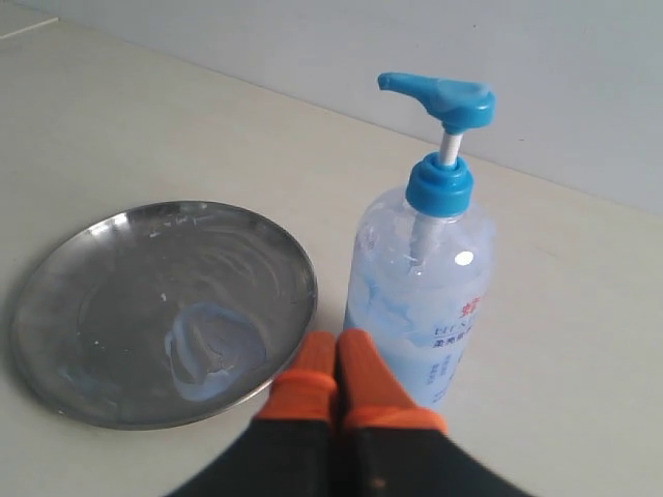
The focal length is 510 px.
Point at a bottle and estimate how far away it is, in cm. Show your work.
Position in the image: (422, 259)
Opposite edges: (357, 232), (493, 251)
Span in pixels = √((493 − 357)² + (251 − 232)²) = 137 px
Real span ≈ 8.1 cm
Distance = focal length × real span ÷ span in pixels = 510 × 8.1 ÷ 137 = 30.2 cm
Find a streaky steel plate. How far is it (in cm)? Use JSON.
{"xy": [169, 311], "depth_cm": 46.7}
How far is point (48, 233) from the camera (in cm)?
52.9
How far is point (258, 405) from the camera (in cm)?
40.5
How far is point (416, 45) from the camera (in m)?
0.644
